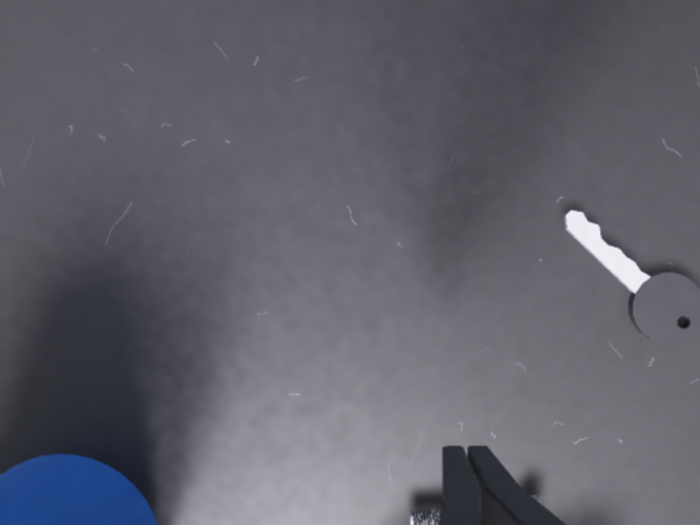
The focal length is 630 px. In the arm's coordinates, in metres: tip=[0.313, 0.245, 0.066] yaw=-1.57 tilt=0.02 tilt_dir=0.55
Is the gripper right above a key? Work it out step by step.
Key: at (648, 291)
Spot straight below the gripper: (436, 405)
Error right in the picture ~ 0.066 m
Error up in the picture ~ 0.036 m
Picture right, in the arm's axes = (cos(yaw), sin(yaw)) = (cos(-1.57), sin(-1.57)) = (0.001, -1.000)
Picture up, in the arm's axes = (-sin(yaw), cos(yaw)) = (1.000, 0.001)
Move = error right * picture right + error up * picture up = 0.066 * (0.001, -1.000) + 0.036 * (1.000, 0.001) = (0.036, -0.066) m
Goal = tip + move = (0.313, 0.245) + (0.036, -0.066) = (0.349, 0.179) m
Length of the move = sqrt(0.036**2 + (-0.066)**2) = 0.075 m
Lined up (within 0.02 m)? 0.075 >= 0.02, so no
